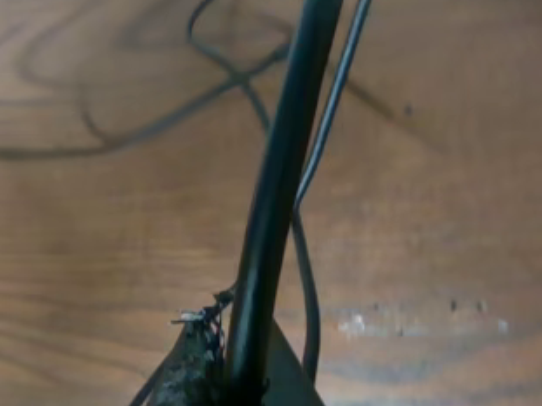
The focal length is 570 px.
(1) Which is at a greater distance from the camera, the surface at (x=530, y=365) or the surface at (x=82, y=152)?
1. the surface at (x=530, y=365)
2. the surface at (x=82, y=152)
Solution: 2.
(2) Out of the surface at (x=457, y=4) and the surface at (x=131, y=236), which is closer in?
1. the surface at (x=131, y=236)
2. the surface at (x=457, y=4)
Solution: 2.
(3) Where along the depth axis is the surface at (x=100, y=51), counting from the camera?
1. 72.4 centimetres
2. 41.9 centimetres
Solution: 2.
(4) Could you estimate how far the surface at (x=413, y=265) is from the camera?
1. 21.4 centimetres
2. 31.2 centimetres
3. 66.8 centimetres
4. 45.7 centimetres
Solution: 2.
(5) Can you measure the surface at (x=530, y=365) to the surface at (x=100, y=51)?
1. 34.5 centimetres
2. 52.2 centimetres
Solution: 1.
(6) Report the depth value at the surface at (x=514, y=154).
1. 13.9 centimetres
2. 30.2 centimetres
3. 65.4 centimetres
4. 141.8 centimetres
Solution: 2.
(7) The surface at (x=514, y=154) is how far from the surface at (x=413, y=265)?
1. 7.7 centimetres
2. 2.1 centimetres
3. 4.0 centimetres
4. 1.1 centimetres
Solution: 1.
